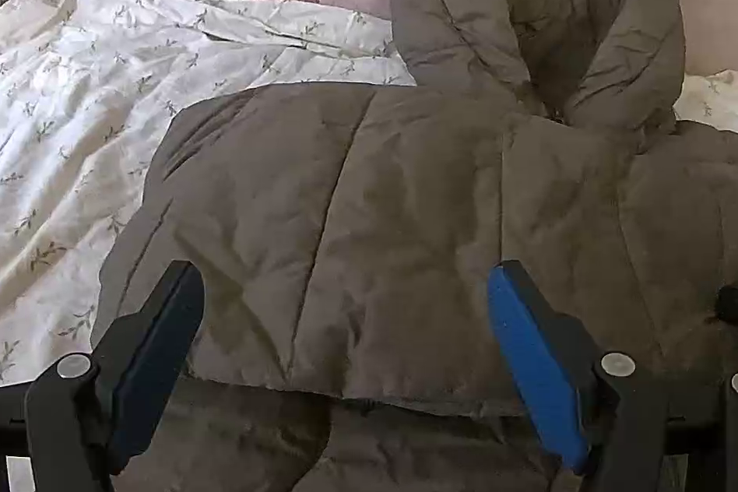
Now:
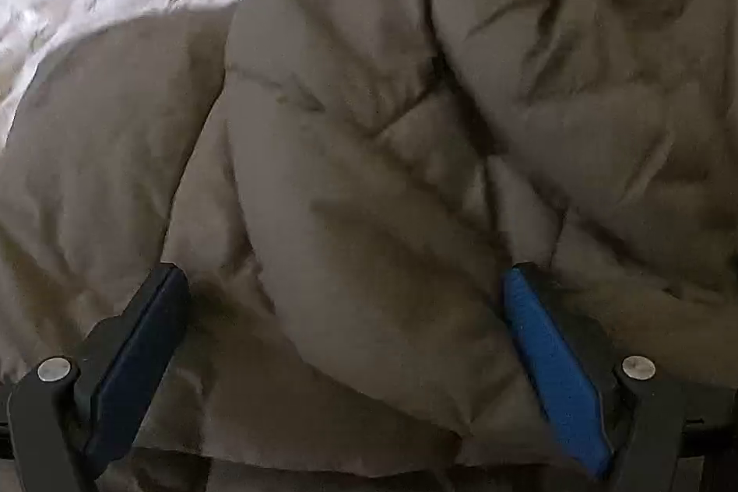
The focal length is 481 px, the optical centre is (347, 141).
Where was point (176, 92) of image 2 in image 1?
[320, 152]
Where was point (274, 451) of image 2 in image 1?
[396, 393]
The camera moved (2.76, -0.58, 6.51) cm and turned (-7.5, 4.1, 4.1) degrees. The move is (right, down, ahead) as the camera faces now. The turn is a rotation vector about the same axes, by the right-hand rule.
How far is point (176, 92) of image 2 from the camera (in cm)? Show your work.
Match in image 1: (320, 152)
Lens distortion: too large to triangulate
Estimated depth ≈ 15.0 cm
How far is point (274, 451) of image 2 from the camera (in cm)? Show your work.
Match in image 1: (396, 393)
Lens distortion: too large to triangulate
Estimated depth ≈ 9.1 cm
